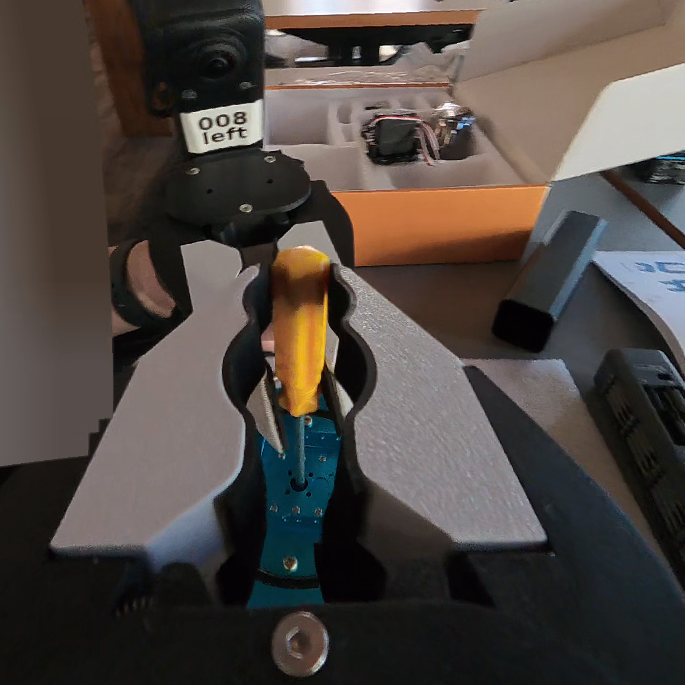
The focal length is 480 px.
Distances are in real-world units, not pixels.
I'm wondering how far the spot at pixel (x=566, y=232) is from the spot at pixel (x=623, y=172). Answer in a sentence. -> A straight line from the spot at pixel (x=623, y=172) to the spot at pixel (x=566, y=232) would be 0.288 meters long.
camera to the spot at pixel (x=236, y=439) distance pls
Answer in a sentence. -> From the viewpoint of this photo, the spot at pixel (x=236, y=439) is 0.079 meters away.
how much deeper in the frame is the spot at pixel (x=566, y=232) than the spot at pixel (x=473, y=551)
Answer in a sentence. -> The depth gap between the spot at pixel (x=473, y=551) and the farther spot at pixel (x=566, y=232) is 0.397 meters.
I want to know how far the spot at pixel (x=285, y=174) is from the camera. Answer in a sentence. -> The estimated depth of the spot at pixel (x=285, y=174) from the camera is 0.236 meters.
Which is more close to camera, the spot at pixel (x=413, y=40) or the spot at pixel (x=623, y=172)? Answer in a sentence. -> In the comparison between the spot at pixel (x=413, y=40) and the spot at pixel (x=623, y=172), the closer to the camera is the spot at pixel (x=623, y=172).
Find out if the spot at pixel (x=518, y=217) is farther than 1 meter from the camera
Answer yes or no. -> no
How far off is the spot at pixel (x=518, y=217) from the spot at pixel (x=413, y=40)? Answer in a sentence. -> Taking depth into account, the spot at pixel (x=413, y=40) and the spot at pixel (x=518, y=217) are 1.147 meters apart.
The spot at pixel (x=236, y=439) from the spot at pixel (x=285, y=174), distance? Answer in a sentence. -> The estimated distance from the spot at pixel (x=285, y=174) to the spot at pixel (x=236, y=439) is 0.188 meters.
